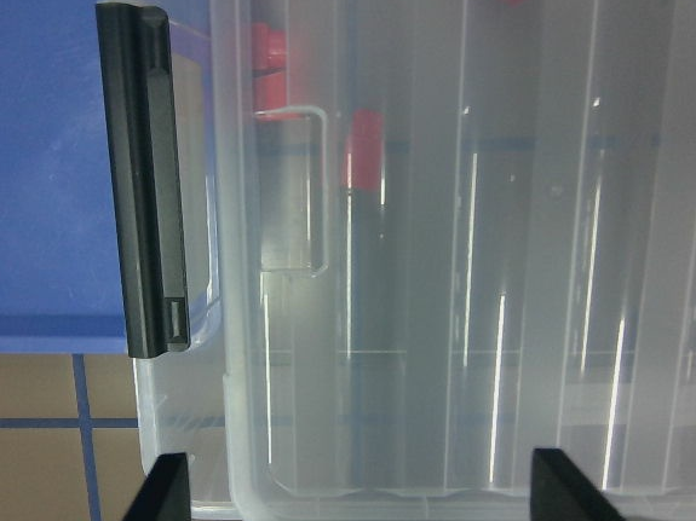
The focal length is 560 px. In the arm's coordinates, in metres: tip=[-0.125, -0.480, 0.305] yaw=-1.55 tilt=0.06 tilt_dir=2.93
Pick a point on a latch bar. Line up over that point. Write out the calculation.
Latch bar: at (145, 187)
Where the gripper would land: (335, 266)
Gap right in the image: about -0.098 m
Gap up in the image: about 0.075 m
Image right, in the arm's axes = (cos(yaw), sin(yaw)) = (cos(-1.55), sin(-1.55)) = (0.021, -1.000)
Image up, in the arm's axes = (-sin(yaw), cos(yaw)) = (1.000, 0.021)
Move = gap right * image right + gap up * image up = -0.098 * (0.021, -1.000) + 0.075 * (1.000, 0.021) = (0.073, 0.100) m
Target = tip + move = (-0.125, -0.480) + (0.073, 0.100) = (-0.052, -0.380) m
Length of the move = sqrt(0.073^2 + 0.100^2) = 0.124 m
Lined up to begin with (within 0.02 m)? 0.124 >= 0.02, so no
